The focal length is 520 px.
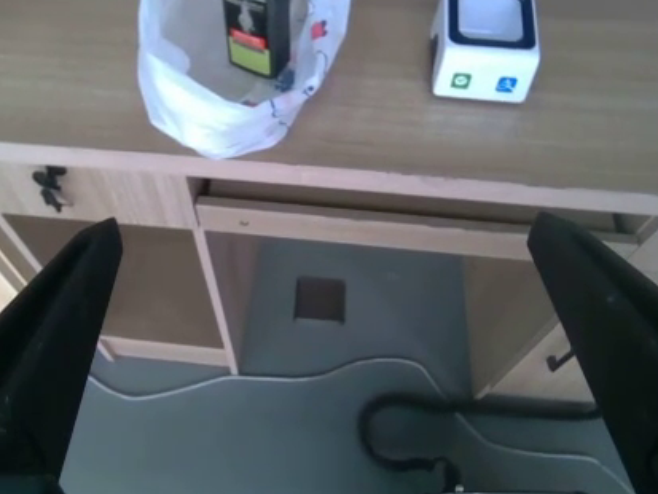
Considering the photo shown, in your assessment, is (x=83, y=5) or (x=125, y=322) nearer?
(x=83, y=5)

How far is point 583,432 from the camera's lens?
113.0cm

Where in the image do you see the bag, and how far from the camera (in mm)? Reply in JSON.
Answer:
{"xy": [188, 104], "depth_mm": 433}

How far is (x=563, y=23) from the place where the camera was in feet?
2.198

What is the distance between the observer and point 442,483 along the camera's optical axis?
41.08 inches

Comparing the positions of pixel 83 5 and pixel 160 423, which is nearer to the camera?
pixel 83 5

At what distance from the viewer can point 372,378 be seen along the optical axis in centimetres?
114.2

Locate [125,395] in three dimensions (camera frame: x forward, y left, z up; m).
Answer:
(1.079, 0.438, -0.321)

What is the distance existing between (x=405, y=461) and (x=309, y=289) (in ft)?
1.397

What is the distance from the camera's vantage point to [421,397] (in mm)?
1127

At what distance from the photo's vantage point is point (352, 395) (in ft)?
3.662

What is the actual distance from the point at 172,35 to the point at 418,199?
311mm

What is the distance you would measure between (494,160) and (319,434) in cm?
73.5

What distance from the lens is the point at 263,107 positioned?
0.449 meters

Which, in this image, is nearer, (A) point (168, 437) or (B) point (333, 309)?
(A) point (168, 437)

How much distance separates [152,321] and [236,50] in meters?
0.661

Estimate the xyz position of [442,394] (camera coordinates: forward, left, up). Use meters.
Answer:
(1.135, -0.234, -0.313)

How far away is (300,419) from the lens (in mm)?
1082
